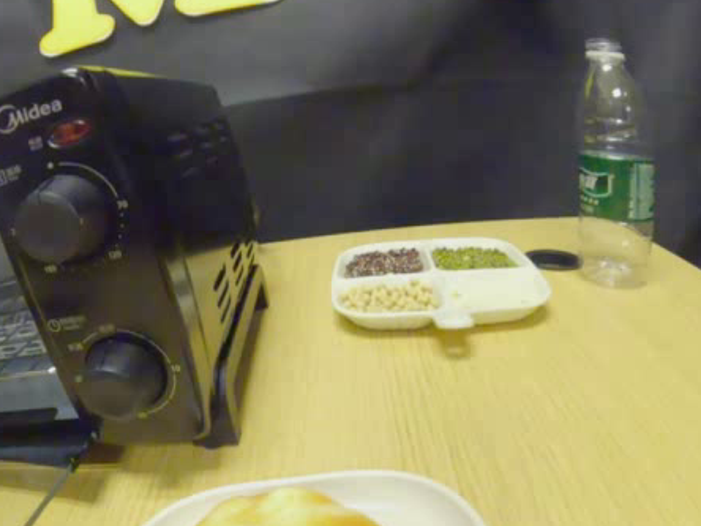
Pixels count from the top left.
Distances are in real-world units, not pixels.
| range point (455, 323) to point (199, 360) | 16.5 cm |
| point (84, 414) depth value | 20.6 cm |
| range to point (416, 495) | 18.1 cm |
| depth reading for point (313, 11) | 59.4 cm |
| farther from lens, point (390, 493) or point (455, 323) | Point (455, 323) |
